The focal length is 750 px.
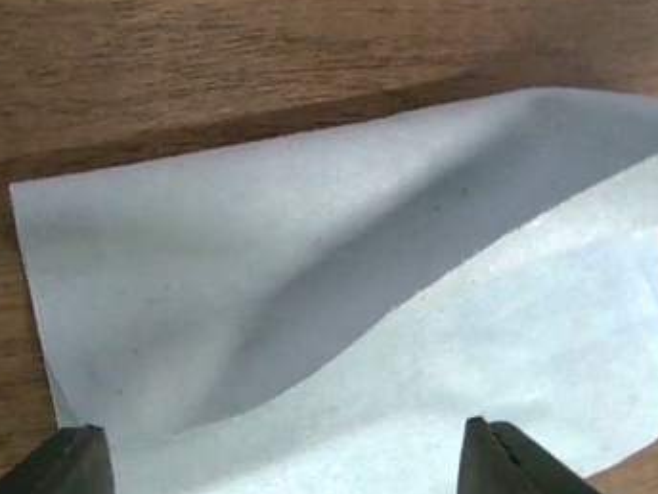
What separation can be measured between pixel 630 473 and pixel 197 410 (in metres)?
0.107

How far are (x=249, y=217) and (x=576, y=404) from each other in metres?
0.088

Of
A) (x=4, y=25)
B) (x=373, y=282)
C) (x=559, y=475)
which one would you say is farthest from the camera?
(x=373, y=282)

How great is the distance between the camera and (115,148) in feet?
0.383

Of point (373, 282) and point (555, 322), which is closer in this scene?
point (373, 282)

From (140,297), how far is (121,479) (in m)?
0.030

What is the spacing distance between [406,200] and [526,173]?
2.1 cm

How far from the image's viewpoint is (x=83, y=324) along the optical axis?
0.118 m

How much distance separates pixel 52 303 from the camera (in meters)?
0.115

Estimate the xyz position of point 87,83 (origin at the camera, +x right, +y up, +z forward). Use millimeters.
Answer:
(-38, 26, 114)

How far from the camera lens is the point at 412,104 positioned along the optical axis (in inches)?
5.56

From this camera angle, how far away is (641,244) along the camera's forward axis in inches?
6.81

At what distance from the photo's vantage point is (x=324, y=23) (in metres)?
0.131

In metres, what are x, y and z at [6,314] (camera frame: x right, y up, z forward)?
(-0.049, -0.010, 0.112)

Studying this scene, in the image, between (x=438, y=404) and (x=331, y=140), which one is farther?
(x=438, y=404)

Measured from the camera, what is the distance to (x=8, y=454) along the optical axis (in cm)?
11.5

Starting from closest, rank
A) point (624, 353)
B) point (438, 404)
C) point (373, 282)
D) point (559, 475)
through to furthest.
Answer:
1. point (559, 475)
2. point (373, 282)
3. point (438, 404)
4. point (624, 353)

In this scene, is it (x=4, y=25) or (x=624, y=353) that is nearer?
(x=4, y=25)

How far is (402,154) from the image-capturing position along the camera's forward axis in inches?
5.27

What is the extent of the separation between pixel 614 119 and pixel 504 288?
0.041 m

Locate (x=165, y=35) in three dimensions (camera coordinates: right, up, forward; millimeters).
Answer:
(-27, 34, 118)

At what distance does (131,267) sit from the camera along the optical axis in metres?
0.120

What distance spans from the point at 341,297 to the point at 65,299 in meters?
0.045
